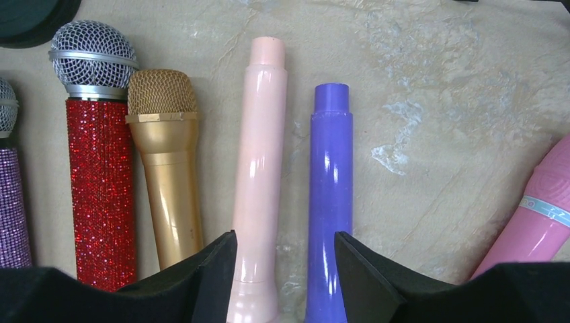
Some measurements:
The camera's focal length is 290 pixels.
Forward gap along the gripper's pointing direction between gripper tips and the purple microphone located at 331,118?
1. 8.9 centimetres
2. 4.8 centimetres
1.
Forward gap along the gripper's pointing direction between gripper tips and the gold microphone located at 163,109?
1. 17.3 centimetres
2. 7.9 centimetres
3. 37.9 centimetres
2.
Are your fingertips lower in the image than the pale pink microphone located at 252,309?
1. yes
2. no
2.
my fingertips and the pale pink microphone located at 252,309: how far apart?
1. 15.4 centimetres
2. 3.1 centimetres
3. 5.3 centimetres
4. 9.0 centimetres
4.
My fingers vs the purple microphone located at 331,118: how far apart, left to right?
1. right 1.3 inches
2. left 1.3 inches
1.
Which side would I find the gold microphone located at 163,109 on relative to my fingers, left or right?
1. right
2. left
2.
